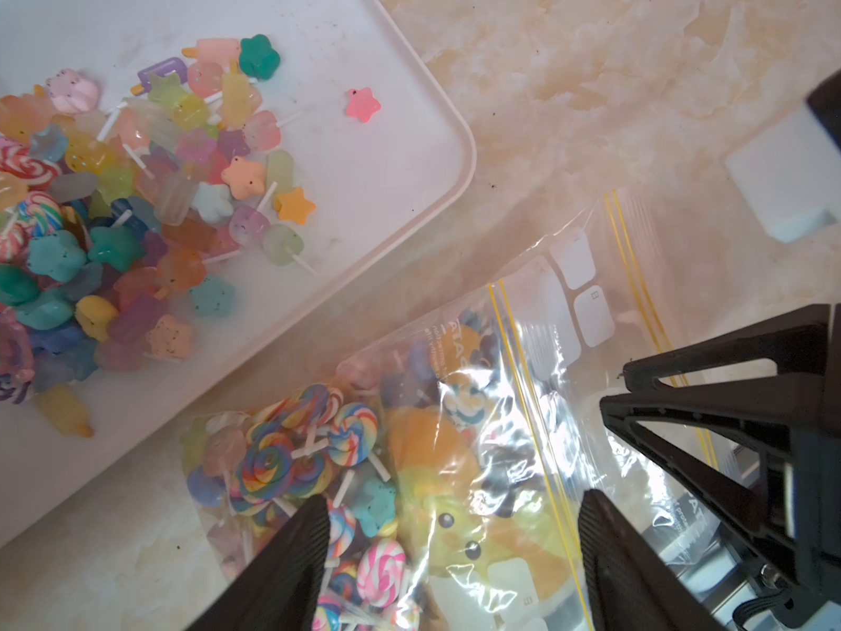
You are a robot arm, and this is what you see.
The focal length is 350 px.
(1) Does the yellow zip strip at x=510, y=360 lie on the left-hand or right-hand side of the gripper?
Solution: The yellow zip strip at x=510, y=360? right.
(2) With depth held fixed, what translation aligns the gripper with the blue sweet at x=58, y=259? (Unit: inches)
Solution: Move the gripper 8 inches to the left and 1 inch up.
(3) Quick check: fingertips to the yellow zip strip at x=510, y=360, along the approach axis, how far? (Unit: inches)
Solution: About 3 inches along the axis.
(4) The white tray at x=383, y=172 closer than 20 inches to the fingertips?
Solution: yes
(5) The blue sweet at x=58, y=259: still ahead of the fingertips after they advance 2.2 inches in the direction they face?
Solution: yes
